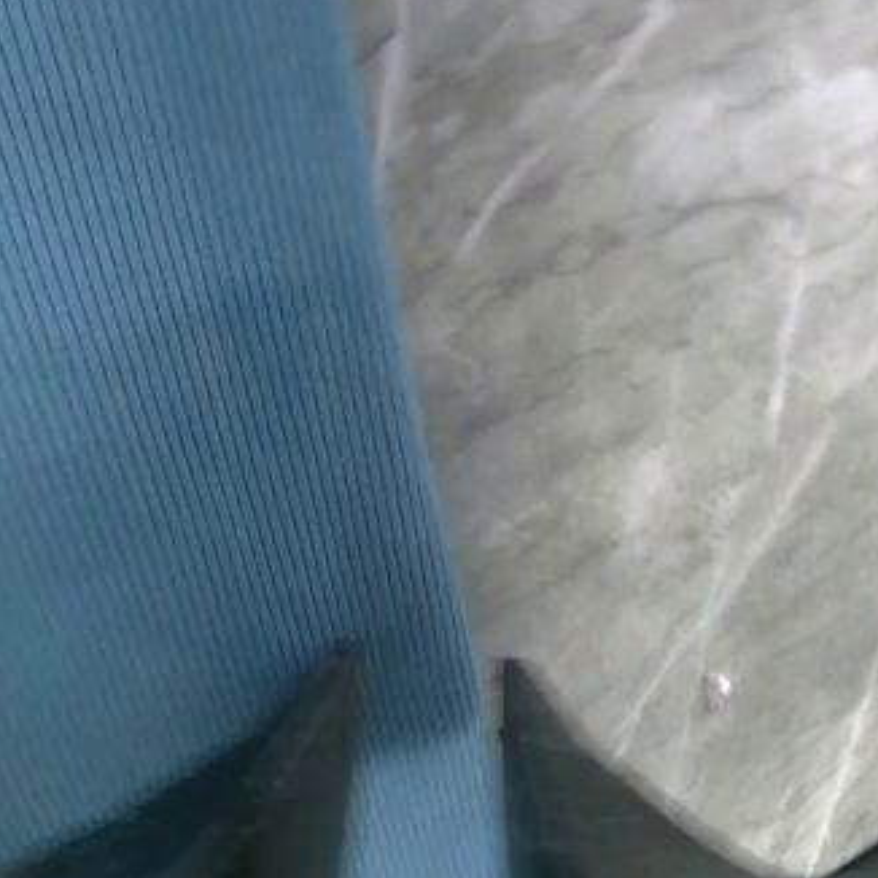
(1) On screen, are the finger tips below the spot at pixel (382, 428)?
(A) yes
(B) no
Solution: A
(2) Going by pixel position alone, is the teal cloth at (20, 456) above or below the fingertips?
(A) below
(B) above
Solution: B
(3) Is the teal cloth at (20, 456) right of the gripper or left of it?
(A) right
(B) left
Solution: B
